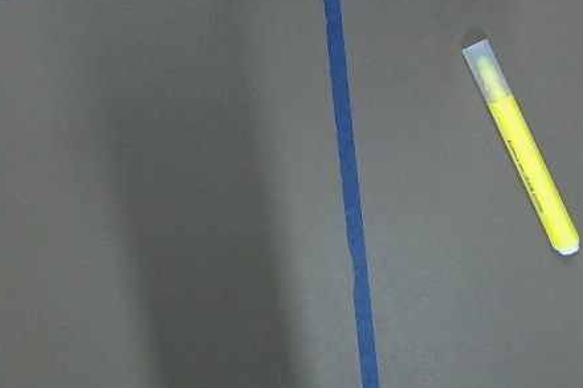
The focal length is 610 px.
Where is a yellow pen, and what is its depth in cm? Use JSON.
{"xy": [520, 146], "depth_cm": 35.2}
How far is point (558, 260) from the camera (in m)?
0.366
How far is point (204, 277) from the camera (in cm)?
37.3
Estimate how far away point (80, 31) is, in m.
0.367
